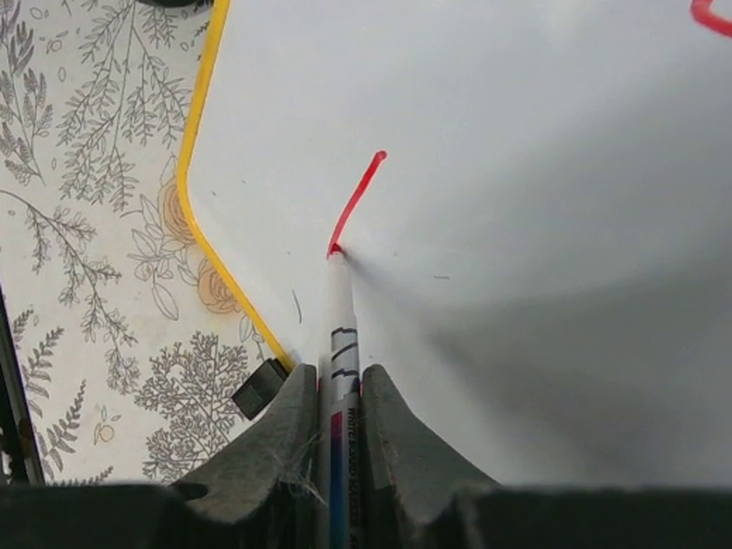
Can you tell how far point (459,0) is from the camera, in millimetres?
129 mm
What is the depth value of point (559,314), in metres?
0.141 m
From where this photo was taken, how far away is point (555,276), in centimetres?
13.8 cm
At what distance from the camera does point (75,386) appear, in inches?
11.2 in
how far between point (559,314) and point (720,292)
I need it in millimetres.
35 mm
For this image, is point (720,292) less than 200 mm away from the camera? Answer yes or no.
yes
